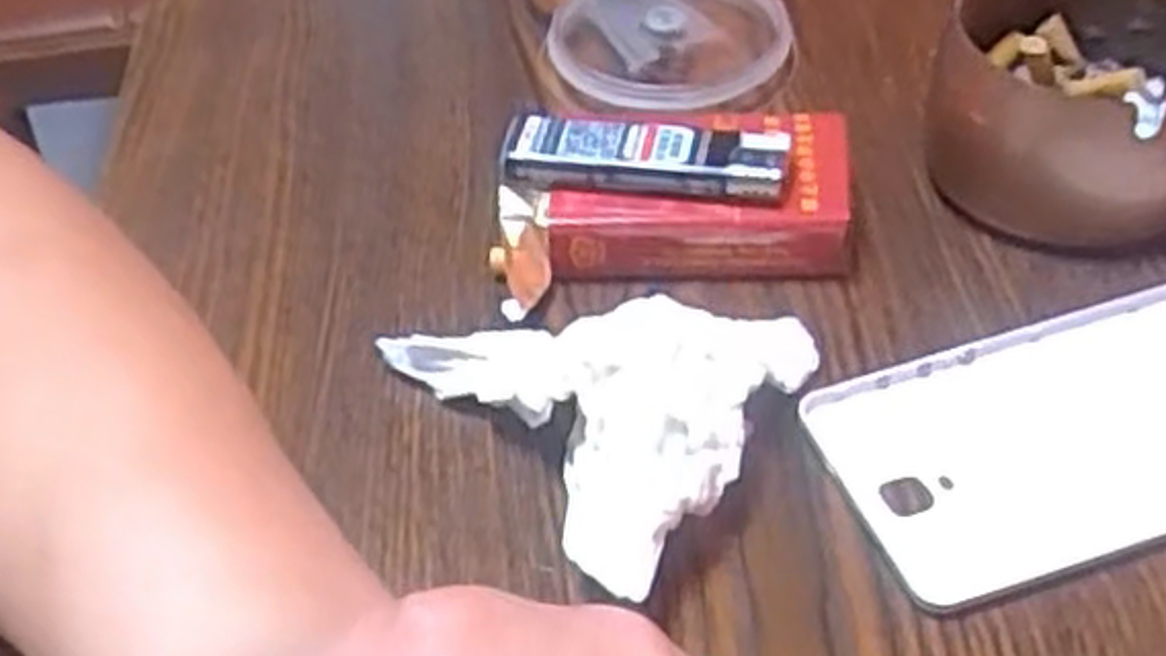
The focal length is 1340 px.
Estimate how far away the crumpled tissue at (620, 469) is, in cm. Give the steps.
Endpoints: (379, 337), (665, 551)
Real size ≈ 9.2 cm
Apparent size = √((665 - 379)² + (551 - 337)²) = 357 px
Depth = focal length × real size / apparent size = 1340 × 9.2 / 357 = 34.5 cm
